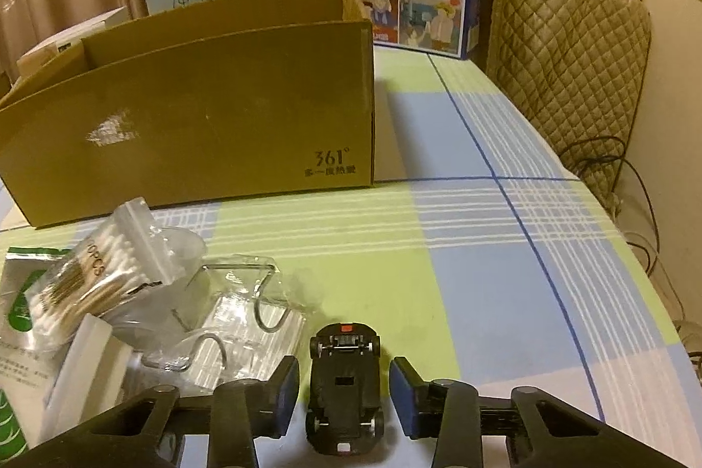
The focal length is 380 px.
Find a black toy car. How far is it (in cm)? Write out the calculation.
Position in the image: (345, 390)
Endpoints: (309, 389), (381, 389)
Apparent size = 381 − 309 = 72 px
Physical size ≈ 2.7 cm
Distance from the camera = focal length × physical size ÷ apparent size = 380 × 2.7 ÷ 72 = 14.2 cm
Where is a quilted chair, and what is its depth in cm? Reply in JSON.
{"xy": [564, 54], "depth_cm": 54.8}
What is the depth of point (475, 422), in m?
0.072
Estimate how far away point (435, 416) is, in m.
0.091
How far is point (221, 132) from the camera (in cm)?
24.0
